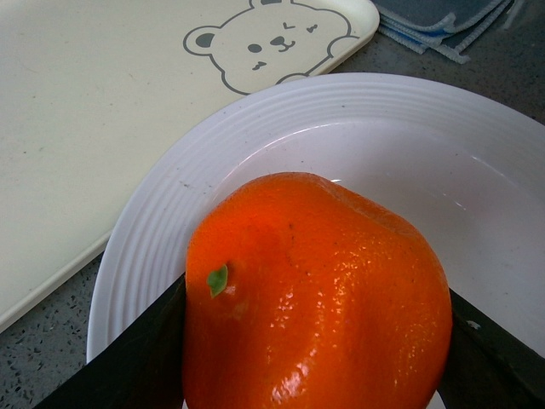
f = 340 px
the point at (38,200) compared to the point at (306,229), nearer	point at (306,229)
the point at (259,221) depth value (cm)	8.0
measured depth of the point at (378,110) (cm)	16.6
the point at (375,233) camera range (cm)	7.6
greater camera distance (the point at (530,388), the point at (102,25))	point at (102,25)
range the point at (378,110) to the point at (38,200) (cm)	18.5
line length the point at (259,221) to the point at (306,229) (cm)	1.2
